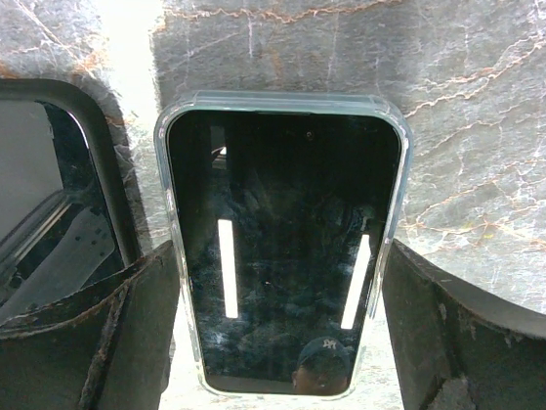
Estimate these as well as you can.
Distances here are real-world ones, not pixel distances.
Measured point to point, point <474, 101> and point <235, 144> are 8cm apart.
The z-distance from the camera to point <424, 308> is 9cm.
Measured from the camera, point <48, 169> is 12cm away.
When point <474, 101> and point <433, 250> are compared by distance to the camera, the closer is point <474, 101>.
